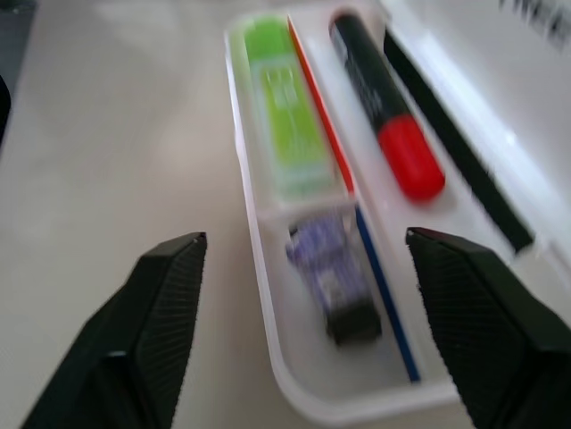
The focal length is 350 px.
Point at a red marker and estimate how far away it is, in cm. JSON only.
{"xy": [417, 172], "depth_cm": 12.8}
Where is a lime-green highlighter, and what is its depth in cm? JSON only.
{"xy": [302, 165], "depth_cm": 13.9}
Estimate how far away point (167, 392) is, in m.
0.07
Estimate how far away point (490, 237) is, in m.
0.13
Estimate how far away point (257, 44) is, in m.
0.18
